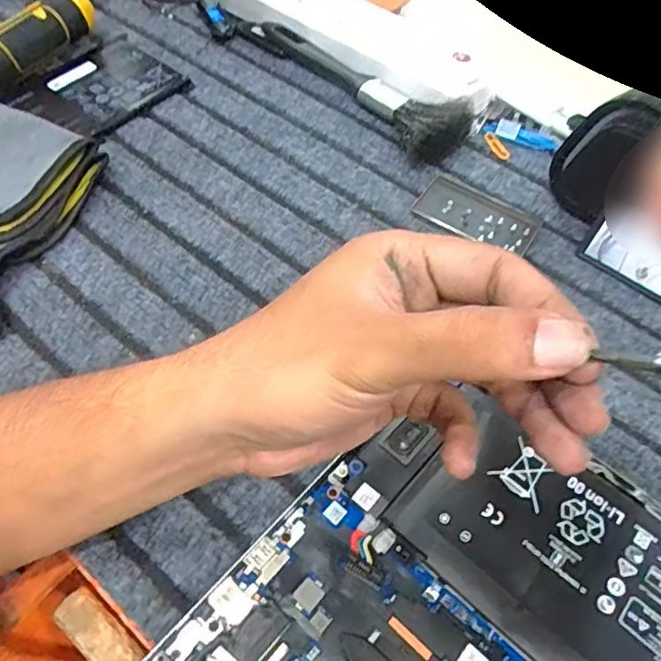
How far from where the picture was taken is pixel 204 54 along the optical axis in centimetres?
48.5

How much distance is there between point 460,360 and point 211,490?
0.17m

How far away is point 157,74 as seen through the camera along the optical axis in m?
0.46

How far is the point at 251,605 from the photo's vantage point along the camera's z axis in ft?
0.79

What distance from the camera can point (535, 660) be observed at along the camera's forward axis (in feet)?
0.76

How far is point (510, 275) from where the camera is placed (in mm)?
181

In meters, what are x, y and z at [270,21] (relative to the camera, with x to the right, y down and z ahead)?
(-0.051, -0.263, 0.482)

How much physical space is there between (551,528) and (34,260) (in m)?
0.33

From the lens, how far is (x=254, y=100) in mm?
455

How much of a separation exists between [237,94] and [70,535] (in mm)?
361

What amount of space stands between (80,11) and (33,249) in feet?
0.73

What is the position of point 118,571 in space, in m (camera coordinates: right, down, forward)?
(-0.096, 0.110, 0.258)

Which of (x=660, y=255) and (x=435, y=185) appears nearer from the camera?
(x=660, y=255)

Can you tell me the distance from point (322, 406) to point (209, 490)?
0.438ft

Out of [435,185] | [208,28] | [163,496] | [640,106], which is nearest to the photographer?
[163,496]

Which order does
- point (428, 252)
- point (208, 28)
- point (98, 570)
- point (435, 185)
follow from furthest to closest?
point (208, 28), point (435, 185), point (98, 570), point (428, 252)

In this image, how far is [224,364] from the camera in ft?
0.61

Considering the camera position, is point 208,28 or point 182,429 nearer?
point 182,429

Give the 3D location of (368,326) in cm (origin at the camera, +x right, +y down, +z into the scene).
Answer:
(1.1, -0.1, 17.0)

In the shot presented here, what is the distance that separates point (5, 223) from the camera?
355 millimetres

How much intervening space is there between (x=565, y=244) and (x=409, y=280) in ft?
0.76

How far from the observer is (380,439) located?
0.929ft

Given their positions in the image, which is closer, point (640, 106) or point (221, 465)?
point (221, 465)
